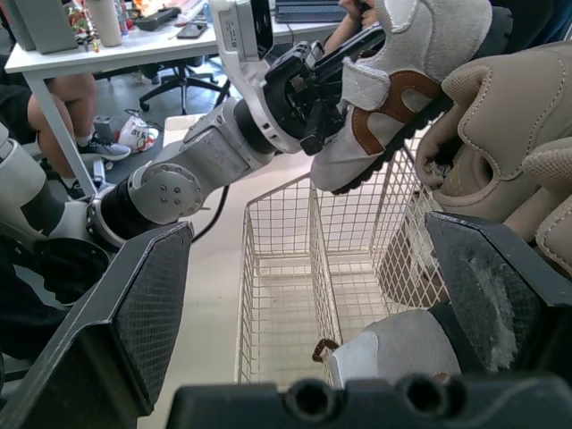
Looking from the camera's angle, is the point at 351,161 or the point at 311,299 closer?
the point at 351,161

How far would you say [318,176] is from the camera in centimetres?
27.0

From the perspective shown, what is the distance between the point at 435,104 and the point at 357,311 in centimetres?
25.2

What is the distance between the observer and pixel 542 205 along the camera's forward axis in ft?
0.44

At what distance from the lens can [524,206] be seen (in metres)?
0.14

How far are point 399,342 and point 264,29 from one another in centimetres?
20.0

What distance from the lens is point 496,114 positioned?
141mm

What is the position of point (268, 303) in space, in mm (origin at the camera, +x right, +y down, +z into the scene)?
(-21, 99, 392)

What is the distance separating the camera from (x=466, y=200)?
182mm

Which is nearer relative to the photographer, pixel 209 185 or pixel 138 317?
pixel 138 317

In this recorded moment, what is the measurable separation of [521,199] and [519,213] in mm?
17

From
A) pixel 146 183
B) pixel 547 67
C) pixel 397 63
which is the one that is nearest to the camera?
pixel 547 67

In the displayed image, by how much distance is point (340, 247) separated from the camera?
1.441 ft

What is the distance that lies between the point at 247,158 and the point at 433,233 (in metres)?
0.19

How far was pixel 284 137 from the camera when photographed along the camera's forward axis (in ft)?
0.81

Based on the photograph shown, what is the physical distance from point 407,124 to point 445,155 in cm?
3.0

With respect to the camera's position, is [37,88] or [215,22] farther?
[37,88]

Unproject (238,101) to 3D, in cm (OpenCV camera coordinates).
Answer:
(-3.8, -8.8, 26.8)

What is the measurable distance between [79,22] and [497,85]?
1479 mm

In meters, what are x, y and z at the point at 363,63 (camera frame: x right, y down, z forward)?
(0.042, -0.084, 0.194)

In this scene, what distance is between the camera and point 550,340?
6.0 cm

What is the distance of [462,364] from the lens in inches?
5.68

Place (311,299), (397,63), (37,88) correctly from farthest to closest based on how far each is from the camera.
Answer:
1. (37,88)
2. (311,299)
3. (397,63)
